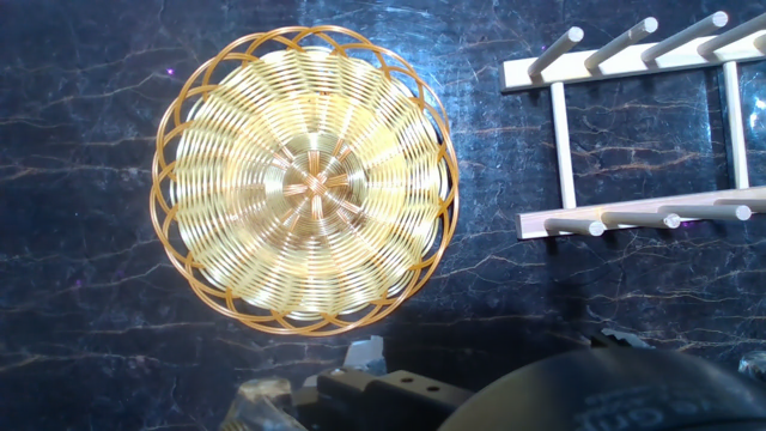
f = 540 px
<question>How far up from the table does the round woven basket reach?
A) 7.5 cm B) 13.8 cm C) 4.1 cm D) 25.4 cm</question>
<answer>C) 4.1 cm</answer>
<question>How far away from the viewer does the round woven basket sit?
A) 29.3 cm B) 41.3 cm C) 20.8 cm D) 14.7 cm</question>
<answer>B) 41.3 cm</answer>
